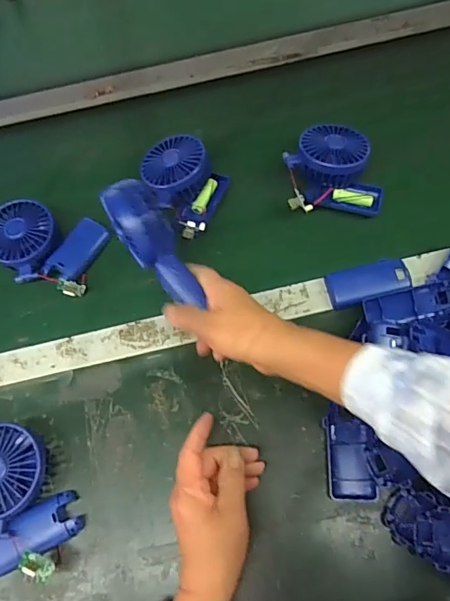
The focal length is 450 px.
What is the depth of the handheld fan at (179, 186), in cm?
58.1
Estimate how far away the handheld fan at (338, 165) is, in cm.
57.9
